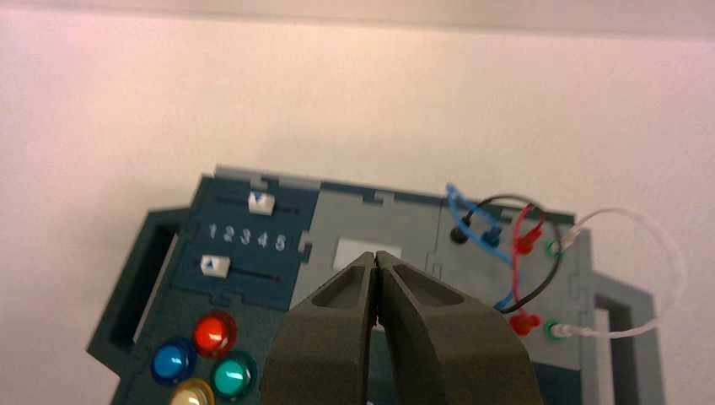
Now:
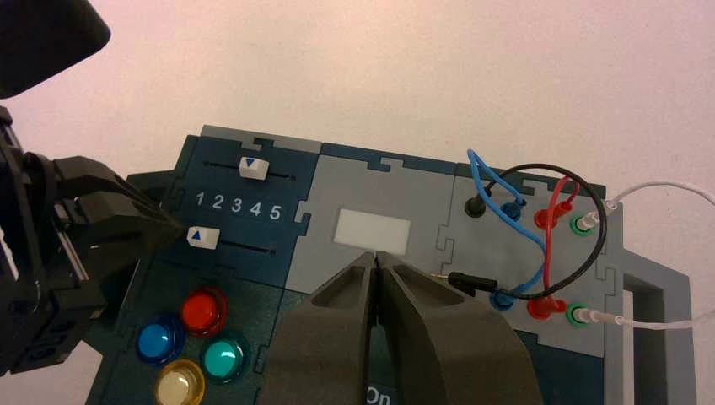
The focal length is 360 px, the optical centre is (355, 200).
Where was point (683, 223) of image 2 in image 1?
[655, 248]
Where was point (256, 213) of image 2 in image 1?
[263, 244]
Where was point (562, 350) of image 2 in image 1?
[542, 365]
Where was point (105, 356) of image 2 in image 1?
[122, 378]
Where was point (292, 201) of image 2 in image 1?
[295, 232]
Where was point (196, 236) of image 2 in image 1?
[209, 265]
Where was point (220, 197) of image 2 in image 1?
[231, 229]
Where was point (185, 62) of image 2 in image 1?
[199, 110]
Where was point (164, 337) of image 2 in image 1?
[178, 358]
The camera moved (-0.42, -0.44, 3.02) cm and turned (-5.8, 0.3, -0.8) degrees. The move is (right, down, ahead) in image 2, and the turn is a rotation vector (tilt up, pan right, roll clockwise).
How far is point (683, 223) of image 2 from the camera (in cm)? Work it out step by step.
Match in image 1: (655, 248)
Lens distortion: small
Without the rotation = (655, 248) rotated by (5.8, -0.3, 0.8) degrees = (649, 215)
Shift in x = 649 - 683 = -34 px
Pixels from centre = 649 - 355 = 294 px
Depth = (focal length × move right - pixels from centre × move ahead) / shift = (360 × (-0.42) - 294 × 3.02) / (-34) = (-151.2 - 887.88) / (-34) = -1039.08 / (-34) = 30.6 cm
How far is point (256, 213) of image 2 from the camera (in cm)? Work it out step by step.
Match in image 1: (263, 244)
Lens distortion: small
Without the rotation = (263, 244) rotated by (5.8, -0.3, 0.8) degrees = (261, 206)
Shift in y = 206 - 213 = -7 px, too small to triangulate
Depth ≈ 25.6 cm
